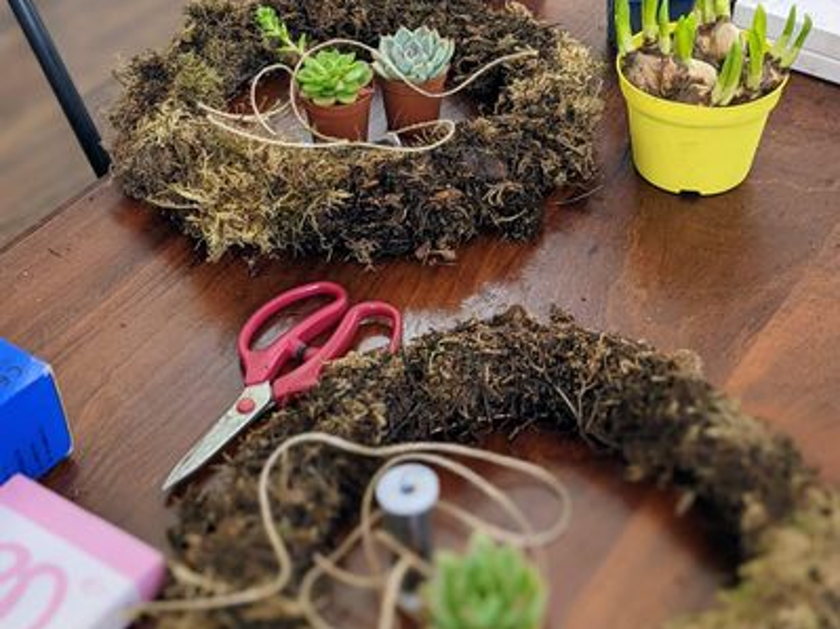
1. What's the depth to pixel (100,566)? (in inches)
41.5 inches
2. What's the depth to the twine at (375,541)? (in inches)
41.8 inches
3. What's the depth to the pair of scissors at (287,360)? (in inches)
46.8 inches
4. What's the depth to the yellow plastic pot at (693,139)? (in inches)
49.7 inches
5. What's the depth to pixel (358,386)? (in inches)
44.5 inches
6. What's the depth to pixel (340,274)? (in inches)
49.3 inches
